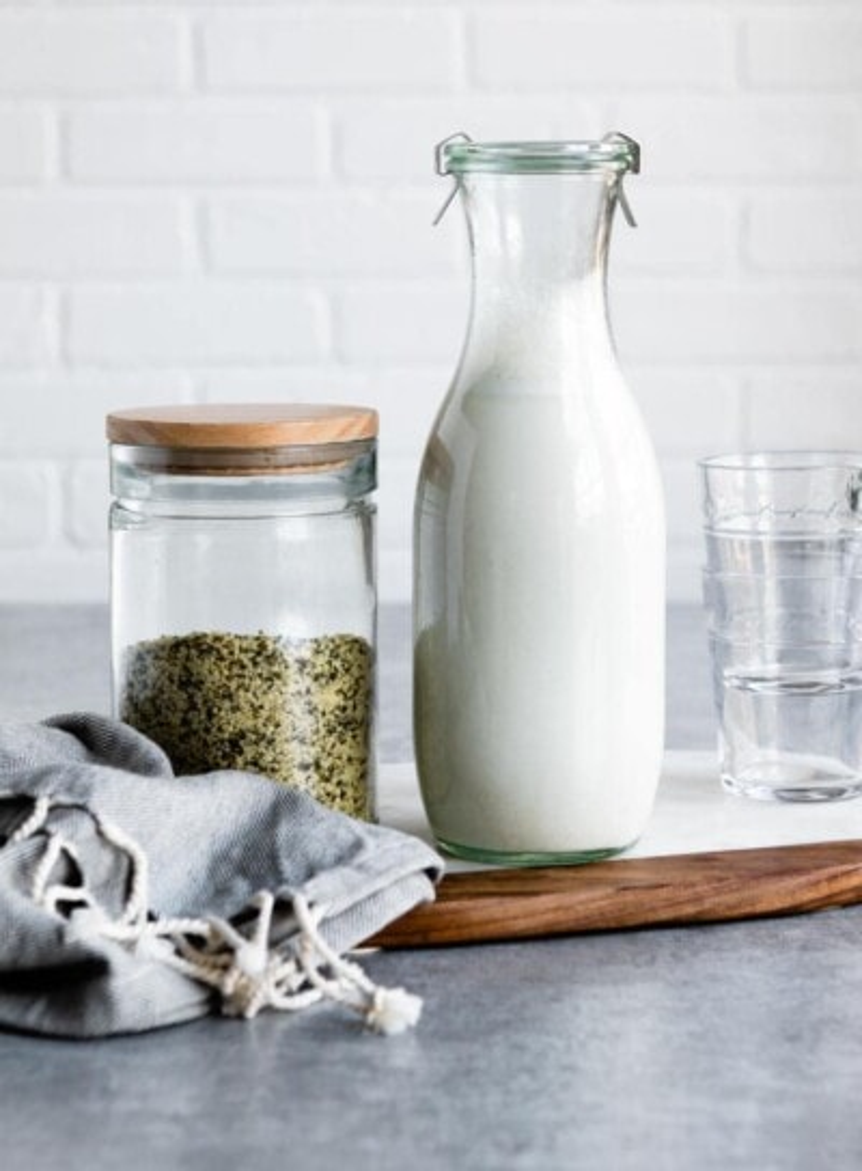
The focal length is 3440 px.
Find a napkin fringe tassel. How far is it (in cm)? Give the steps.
Location: (216, 939)
Edge pixels: (9, 839), (414, 1021)
Apparent size = sqrt((414 - 9)**2 + (1021 - 839)**2) = 444 px
Actual size ~ 14.6 cm
Distance from the camera = focal length * actual size / apparent size = 3440 * 14.6 / 444 = 113.1 cm
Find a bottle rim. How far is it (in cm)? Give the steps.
Location: (539, 156)
Edge pixels: (438, 158), (638, 154)
Apparent size = sqrt((638 - 438)**2 + (158 - 154)**2) = 200 px
Actual size ~ 7.1 cm
Distance from the camera = focal length * actual size / apparent size = 3440 * 7.1 / 200 = 122.1 cm
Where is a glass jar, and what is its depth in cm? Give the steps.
Location: (537, 529)
Edge pixels: (537, 147), (537, 859)
Apparent size = 859 - 147 = 712 px
Actual size ~ 25.3 cm
Distance from the camera = focal length * actual size / apparent size = 3440 * 25.3 / 712 = 122.2 cm
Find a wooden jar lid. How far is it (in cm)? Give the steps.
Location: (240, 425)
Edge pixels: (106, 428), (376, 423)
Apparent size = sqrt((376 - 106)**2 + (428 - 423)**2) = 270 px
Actual size ~ 9.5 cm
Distance from the camera = focal length * actual size / apparent size = 3440 * 9.5 / 270 = 121.0 cm
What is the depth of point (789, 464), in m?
1.33
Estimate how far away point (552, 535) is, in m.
1.22
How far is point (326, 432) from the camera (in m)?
1.22
